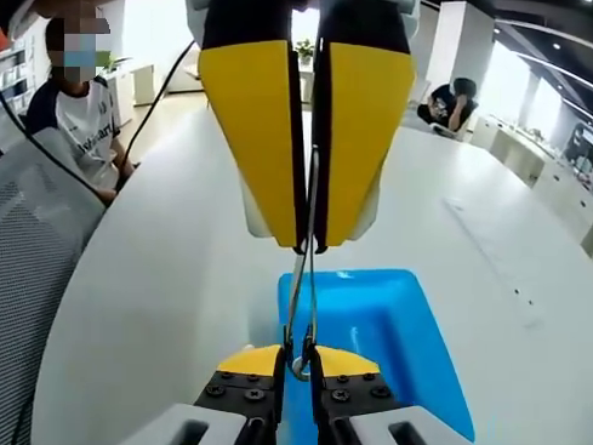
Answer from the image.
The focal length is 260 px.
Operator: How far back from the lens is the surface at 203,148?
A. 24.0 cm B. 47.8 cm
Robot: B
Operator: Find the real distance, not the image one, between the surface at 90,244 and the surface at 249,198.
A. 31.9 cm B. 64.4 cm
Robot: A
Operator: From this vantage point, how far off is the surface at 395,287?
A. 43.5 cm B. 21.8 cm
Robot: B
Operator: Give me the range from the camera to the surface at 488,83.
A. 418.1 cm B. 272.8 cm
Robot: B
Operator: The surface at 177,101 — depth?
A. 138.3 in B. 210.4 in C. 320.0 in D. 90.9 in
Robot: A
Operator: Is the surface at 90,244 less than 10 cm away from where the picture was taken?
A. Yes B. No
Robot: B
